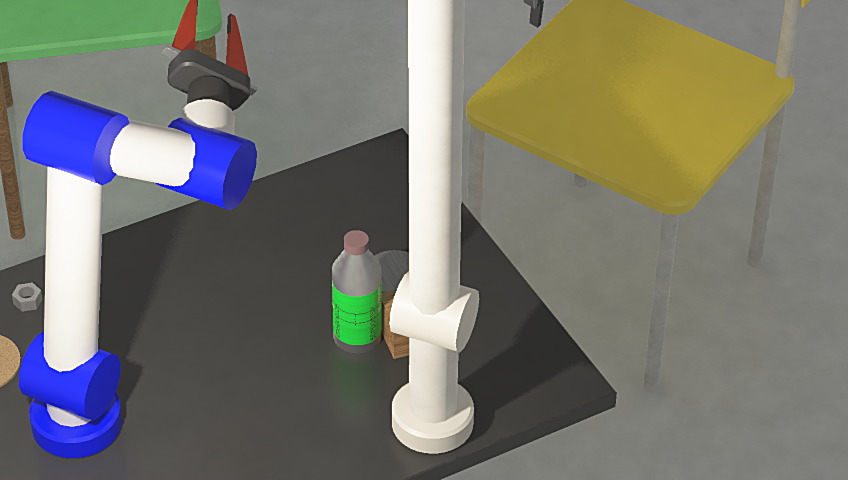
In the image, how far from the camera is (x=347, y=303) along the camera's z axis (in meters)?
2.877

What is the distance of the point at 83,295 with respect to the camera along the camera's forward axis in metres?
2.689

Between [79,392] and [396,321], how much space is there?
0.381 m

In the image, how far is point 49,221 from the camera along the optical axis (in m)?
2.647

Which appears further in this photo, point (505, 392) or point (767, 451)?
point (767, 451)

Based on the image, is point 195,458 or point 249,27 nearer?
point 195,458

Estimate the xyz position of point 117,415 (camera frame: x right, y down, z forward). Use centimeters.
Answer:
(-36.7, 21.0, 281.7)

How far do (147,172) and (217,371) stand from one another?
1.238 feet

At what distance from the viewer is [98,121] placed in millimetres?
2567

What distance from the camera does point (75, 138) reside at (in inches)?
100.93

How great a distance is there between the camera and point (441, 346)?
106.28 inches

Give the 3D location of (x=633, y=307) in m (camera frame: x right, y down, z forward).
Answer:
(0.383, 0.123, 4.292)

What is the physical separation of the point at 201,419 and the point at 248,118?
6.094 ft

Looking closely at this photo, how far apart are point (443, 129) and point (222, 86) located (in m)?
0.365

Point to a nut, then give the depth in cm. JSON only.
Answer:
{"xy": [25, 292], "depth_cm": 299.7}

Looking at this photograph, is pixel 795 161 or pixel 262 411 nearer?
pixel 262 411

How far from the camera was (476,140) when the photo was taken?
401.5cm

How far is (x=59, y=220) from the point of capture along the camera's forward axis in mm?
2633
